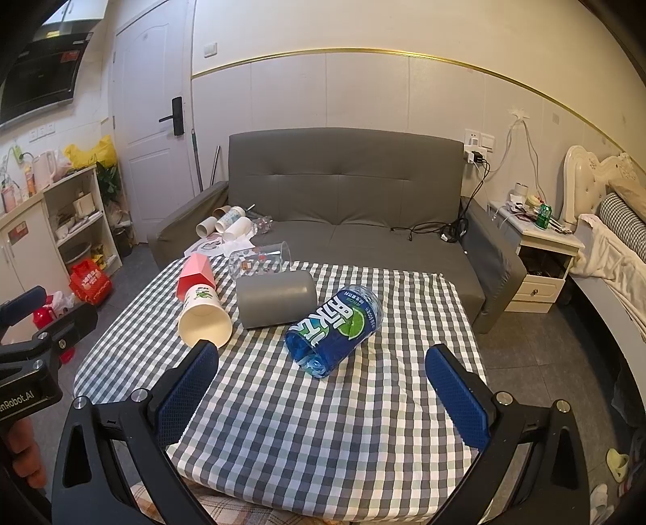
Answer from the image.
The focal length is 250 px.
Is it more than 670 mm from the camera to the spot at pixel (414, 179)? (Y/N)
Y
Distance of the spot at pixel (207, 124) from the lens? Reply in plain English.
The distance between the lens and the spot at pixel (207, 124) is 1138 mm.
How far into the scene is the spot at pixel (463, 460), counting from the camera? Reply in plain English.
The image puts the spot at pixel (463, 460) at a depth of 166 mm.
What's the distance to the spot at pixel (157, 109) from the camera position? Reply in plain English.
The image puts the spot at pixel (157, 109) at a depth of 1090 mm.
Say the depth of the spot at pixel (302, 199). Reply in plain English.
The image puts the spot at pixel (302, 199) at a depth of 1149 mm.
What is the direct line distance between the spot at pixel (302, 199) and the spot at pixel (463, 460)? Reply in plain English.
The distance of the spot at pixel (302, 199) from the spot at pixel (463, 460) is about 1143 mm.
